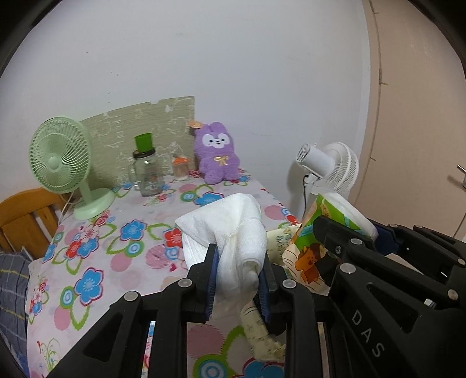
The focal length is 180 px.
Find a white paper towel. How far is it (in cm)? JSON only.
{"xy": [233, 230], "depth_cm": 10.8}
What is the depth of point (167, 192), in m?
0.529
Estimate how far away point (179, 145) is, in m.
0.608
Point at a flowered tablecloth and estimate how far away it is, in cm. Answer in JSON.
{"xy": [116, 233], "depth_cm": 37.3}
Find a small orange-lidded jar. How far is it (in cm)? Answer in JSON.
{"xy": [181, 167], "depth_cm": 56.7}
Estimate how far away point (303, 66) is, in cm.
57.9
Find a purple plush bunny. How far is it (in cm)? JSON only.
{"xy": [217, 154], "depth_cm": 54.9}
